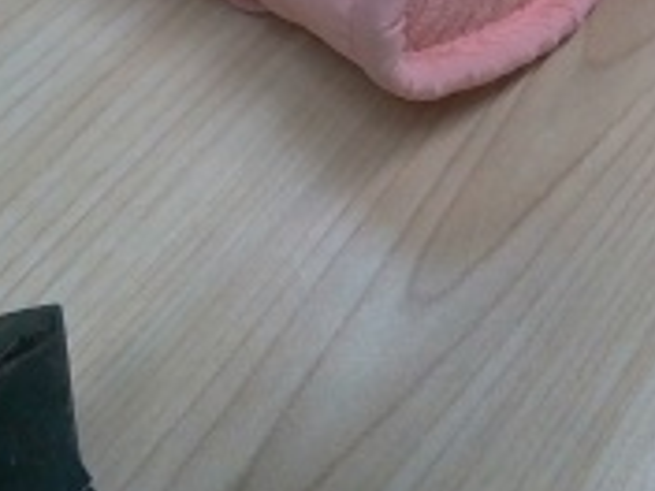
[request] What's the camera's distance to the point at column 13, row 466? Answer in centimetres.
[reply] Somewhere near 7.9 cm.
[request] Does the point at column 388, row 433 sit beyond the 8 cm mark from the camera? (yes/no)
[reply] Yes.
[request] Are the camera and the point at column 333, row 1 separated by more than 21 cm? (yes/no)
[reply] No.
